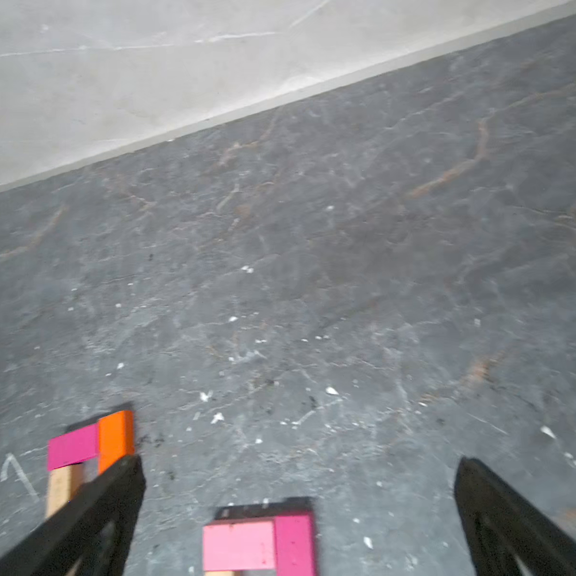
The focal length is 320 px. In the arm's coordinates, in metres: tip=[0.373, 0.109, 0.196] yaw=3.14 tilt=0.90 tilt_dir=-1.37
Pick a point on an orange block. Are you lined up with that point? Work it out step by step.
Orange block: at (117, 426)
Spot straight below the gripper: (362, 451)
Offset right in the image: about -0.233 m
Offset up in the image: about 0.017 m
Image right, in the arm's axes = (cos(yaw), sin(yaw)) = (cos(3.14), sin(3.14)) = (-1.000, 0.002)
Image up, in the arm's axes = (-sin(yaw), cos(yaw)) = (-0.002, -1.000)
Move = offset right * image right + offset up * image up = -0.233 * (-1.000, 0.002) + 0.017 * (-0.002, -1.000) = (0.233, -0.017) m
Target = tip + move = (0.373, 0.109) + (0.233, -0.017) = (0.606, 0.092) m
Distance to move = sqrt(0.233^2 + (-0.017)^2) = 0.234 m
Lined up (within 0.02 m)? 0.234 >= 0.02, so no
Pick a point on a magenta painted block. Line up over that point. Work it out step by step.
Magenta painted block: at (293, 526)
Spot straight below the gripper: (362, 451)
Offset right in the image: about -0.055 m
Offset up in the image: about -0.049 m
Image right, in the arm's axes = (cos(yaw), sin(yaw)) = (cos(3.14), sin(3.14)) = (-1.000, 0.002)
Image up, in the arm's axes = (-sin(yaw), cos(yaw)) = (-0.002, -1.000)
Move = offset right * image right + offset up * image up = -0.055 * (-1.000, 0.002) + (-0.049) * (-0.002, -1.000) = (0.055, 0.049) m
Target = tip + move = (0.373, 0.109) + (0.055, 0.049) = (0.428, 0.158) m
Distance to move = sqrt(0.055^2 + 0.049^2) = 0.074 m
Lined up already (within 0.02 m)? 0.074 >= 0.02, so no
